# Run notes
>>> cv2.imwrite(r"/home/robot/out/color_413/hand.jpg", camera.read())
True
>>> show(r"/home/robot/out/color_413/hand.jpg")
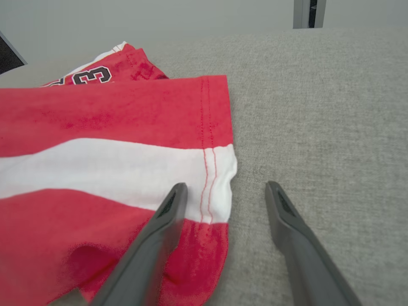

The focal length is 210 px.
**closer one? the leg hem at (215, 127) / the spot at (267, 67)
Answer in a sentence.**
It looks like the leg hem at (215, 127) is nearer.

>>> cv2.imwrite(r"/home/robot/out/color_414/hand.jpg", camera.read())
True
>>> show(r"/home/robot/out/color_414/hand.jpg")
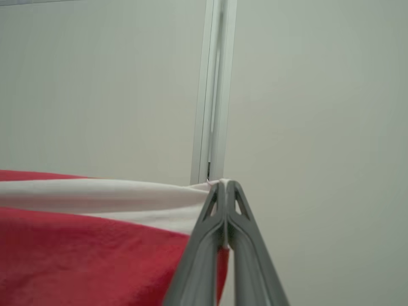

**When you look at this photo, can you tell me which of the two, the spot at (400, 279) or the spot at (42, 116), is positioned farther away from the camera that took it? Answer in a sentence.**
My answer is the spot at (42, 116).

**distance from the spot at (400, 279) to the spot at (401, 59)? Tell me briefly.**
Around 44.4 cm, point to point.

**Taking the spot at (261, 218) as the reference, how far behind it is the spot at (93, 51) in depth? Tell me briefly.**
About 11.9 cm further away.

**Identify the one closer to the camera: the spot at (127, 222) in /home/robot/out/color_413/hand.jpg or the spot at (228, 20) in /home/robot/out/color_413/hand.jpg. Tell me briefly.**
The spot at (127, 222) in /home/robot/out/color_413/hand.jpg, by the look of it.

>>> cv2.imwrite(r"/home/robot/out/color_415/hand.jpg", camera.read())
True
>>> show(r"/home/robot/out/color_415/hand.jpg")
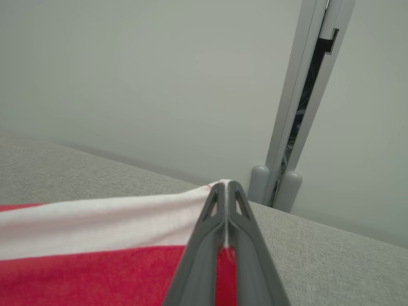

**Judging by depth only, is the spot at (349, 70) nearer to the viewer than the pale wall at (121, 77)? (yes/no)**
yes

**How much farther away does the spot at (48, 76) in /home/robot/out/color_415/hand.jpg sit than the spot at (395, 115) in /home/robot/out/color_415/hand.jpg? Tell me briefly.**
About 23.9 cm further away.

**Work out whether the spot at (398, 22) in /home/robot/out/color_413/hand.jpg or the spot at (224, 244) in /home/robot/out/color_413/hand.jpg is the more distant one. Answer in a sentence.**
The spot at (398, 22) in /home/robot/out/color_413/hand.jpg is the more distant one.

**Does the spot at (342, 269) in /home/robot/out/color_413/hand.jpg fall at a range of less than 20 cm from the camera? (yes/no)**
yes

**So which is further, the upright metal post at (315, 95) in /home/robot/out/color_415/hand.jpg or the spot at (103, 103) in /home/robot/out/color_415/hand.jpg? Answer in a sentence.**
The spot at (103, 103) in /home/robot/out/color_415/hand.jpg is farther.

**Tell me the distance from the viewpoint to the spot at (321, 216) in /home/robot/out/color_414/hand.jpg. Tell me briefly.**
Depth: 40.2 cm.

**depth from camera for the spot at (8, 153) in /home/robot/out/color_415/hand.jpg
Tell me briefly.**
Depth: 25.5 cm.

